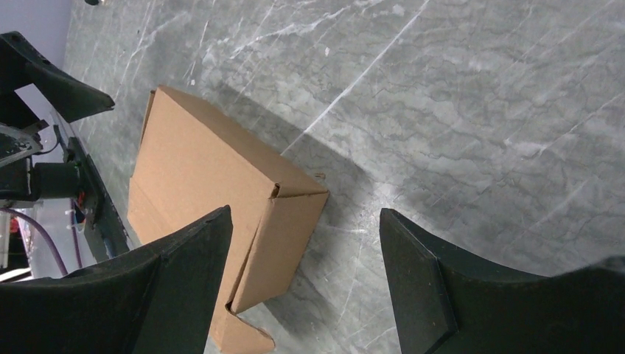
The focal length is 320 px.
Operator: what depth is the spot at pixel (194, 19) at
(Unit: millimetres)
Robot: 333
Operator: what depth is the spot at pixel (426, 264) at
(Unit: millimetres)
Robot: 85
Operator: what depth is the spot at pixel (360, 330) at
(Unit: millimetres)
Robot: 207
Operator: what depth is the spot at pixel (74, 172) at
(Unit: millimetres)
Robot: 540
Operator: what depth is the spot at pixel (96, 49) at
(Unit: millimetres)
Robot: 532
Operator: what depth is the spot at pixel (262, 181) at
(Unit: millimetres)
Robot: 189
